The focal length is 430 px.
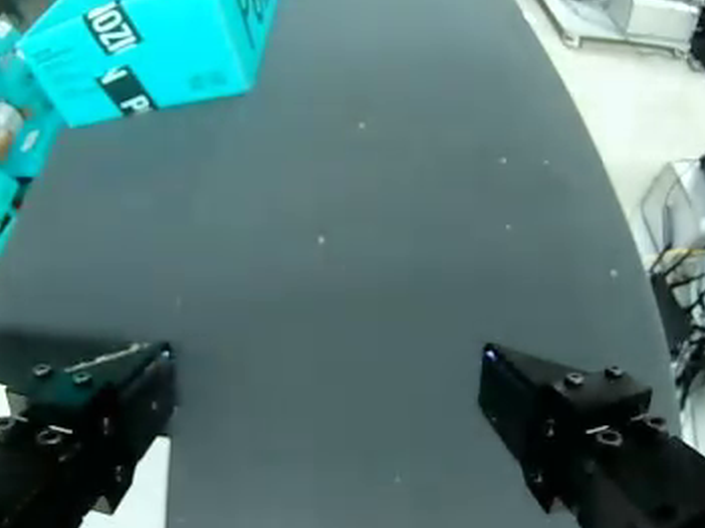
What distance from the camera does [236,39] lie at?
406mm

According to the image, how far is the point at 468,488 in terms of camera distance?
0.248m

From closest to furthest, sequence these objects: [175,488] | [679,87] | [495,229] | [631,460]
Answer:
[631,460] → [175,488] → [495,229] → [679,87]

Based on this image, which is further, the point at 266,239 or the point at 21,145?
the point at 21,145

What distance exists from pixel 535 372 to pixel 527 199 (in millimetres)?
294

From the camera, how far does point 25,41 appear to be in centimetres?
35.3

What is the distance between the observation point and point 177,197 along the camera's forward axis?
0.396 metres

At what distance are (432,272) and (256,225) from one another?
158 mm

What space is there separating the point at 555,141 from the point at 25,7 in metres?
3.491

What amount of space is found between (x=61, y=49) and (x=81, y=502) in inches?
20.60

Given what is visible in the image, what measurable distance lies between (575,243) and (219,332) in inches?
11.74

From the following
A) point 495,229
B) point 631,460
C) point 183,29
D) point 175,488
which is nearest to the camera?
point 631,460

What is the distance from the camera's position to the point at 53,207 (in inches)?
16.32

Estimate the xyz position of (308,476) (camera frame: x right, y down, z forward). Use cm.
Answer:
(-2.8, 14.7, 26.4)

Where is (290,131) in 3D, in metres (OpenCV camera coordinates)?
(-0.064, -0.136, 0.421)

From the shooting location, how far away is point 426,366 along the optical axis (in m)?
0.293

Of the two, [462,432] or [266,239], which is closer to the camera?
[462,432]

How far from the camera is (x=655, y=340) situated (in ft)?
0.893

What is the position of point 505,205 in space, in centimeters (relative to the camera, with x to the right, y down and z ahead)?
(13.2, -4.7, 34.9)

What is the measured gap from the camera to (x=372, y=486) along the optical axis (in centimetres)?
25.7

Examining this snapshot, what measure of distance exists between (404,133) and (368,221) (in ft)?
0.357

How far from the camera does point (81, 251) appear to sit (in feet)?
1.240
